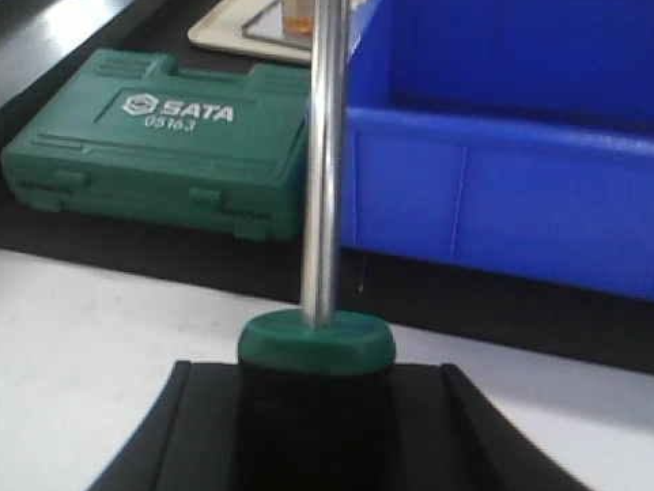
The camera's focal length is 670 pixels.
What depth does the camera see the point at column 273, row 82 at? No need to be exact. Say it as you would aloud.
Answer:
eighty-two centimetres
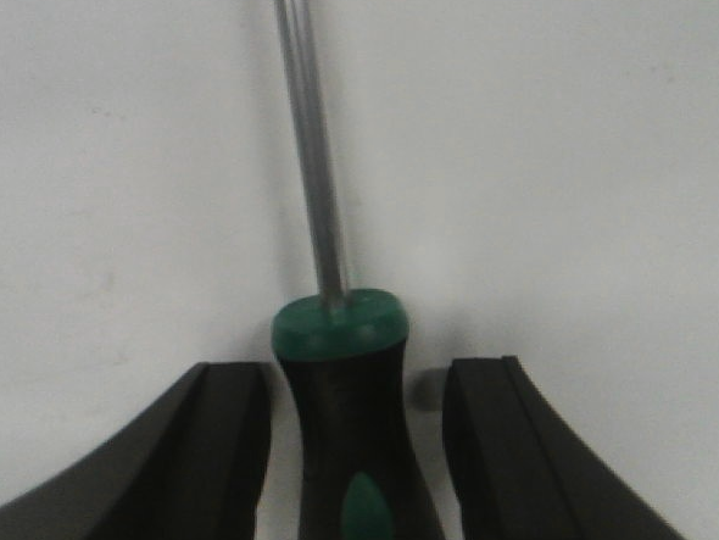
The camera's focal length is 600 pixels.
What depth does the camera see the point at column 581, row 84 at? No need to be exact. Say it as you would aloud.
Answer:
twelve centimetres
